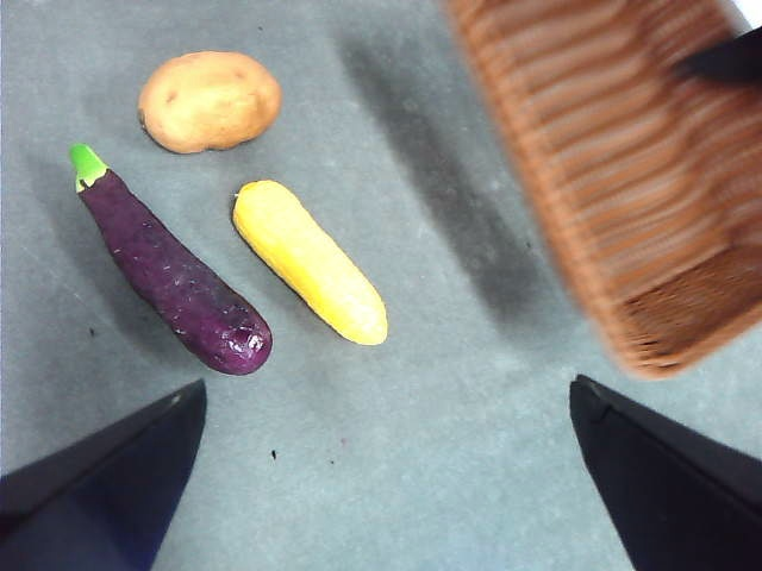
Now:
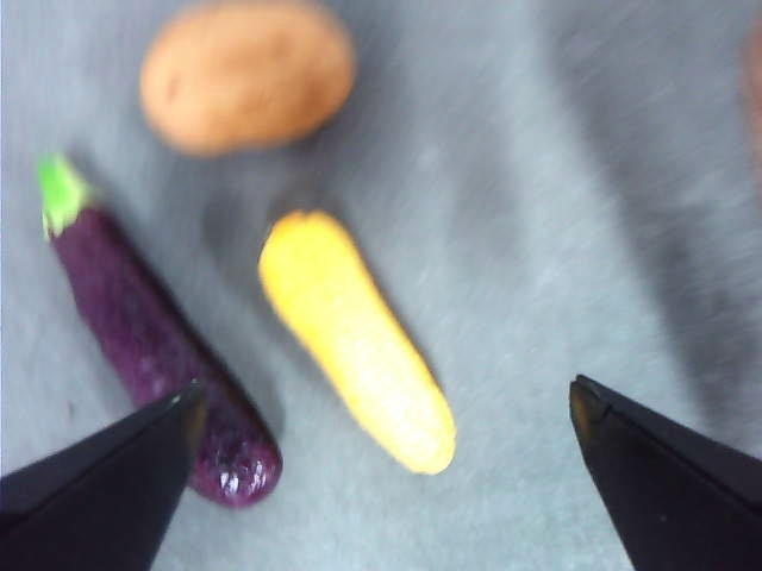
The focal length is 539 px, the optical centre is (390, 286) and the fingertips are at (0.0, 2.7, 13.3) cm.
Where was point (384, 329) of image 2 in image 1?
[329, 244]
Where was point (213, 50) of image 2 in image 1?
[199, 73]
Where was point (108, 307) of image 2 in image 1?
[132, 236]
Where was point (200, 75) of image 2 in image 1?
[191, 86]
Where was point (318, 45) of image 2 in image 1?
[262, 77]
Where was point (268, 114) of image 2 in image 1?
[233, 115]
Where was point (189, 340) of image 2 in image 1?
[193, 258]
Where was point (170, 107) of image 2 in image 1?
[169, 108]
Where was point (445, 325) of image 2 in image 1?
[363, 263]
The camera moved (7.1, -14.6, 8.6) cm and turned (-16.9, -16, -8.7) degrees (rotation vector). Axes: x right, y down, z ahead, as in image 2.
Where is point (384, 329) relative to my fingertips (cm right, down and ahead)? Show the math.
Same point in image 1: (329, 244)
Lens distortion: small
With the camera's turn undone = (329, 244) rotated by (16.9, 16, 8.7) degrees = (503, 76)
Disparity in y = 76 - 329 = -253 px
Pixels from centre = 76 - 286 = -210 px
Depth = (focal length * move down - pixels from centre * move ahead) / disparity = (539 * (-14.6) - (-210) * 8.6) / (-253) = (-7869.4 - (-1806)) / (-253) = -6063.4 / (-253) = 24.0 cm
Right of the camera = (x - centre x) * depth / focal length = (384 - 390) * 24.0 / 539 = -0.3 cm
Down from the camera = (y - centre y) * depth / focal length = (329 - 286) * 24.0 / 539 = 1.9 cm
From the fingertips = (right, down, depth) - fingertips = (-0.3, 1.9, 24.0) - (0.0, 2.7, 13.3) = (-0.3, -0.8, 10.7) cm
Between the fingers? no
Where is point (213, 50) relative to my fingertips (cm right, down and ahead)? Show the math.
Same point in image 1: (199, 73)
Lens distortion: small
With the camera's turn undone = (199, 73) rotated by (16.9, 16, 8.7) degrees = (389, -143)
Disparity in y = -143 - 50 = -193 px
Pixels from centre = -143 - 286 = -429 px
Depth = (focal length * move down - pixels from centre * move ahead) / disparity = (539 * (-14.6) - (-429) * 8.6) / (-193) = (-7869.4 - (-3689.4)) / (-193) = -4180 / (-193) = 21.7 cm
Right of the camera = (x - centre x) * depth / focal length = (213 - 390) * 21.7 / 539 = -7.1 cm
Down from the camera = (y - centre y) * depth / focal length = (50 - 286) * 21.7 / 539 = -9.5 cm
From the fingertips = (right, down, depth) - fingertips = (-7.1, -9.5, 21.7) - (0.0, 2.7, 13.3) = (-7.1, -12.2, 8.4) cm
Between the fingers? no
